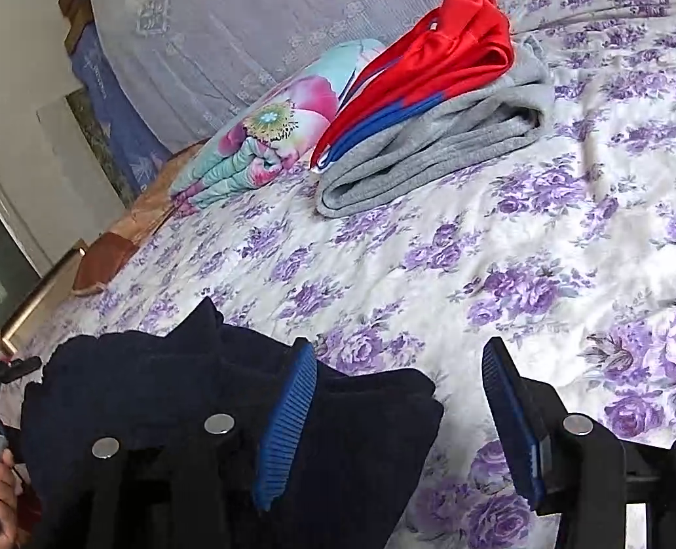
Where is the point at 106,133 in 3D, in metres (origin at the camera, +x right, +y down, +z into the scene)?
(-1.111, -0.623, 1.585)

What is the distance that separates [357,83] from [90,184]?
69.57 inches

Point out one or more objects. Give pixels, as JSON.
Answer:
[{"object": "pants", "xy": [168, 389]}]

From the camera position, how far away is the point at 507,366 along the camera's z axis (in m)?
0.098

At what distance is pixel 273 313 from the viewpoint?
307 millimetres

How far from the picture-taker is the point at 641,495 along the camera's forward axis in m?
0.057

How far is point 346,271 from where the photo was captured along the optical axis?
29.5cm

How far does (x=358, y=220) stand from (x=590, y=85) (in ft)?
0.858

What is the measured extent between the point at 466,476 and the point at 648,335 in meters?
0.085

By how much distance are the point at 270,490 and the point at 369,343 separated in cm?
13.9

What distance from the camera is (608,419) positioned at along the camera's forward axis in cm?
10.5

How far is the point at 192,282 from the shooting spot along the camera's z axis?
44.5 cm

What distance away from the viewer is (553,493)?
2.39 inches

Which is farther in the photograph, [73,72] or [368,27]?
[73,72]

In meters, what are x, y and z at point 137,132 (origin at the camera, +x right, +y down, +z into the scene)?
(-0.848, -0.558, 1.451)

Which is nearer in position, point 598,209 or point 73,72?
point 598,209

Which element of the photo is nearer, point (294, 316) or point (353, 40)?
point (294, 316)

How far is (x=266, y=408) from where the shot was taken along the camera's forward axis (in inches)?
3.50
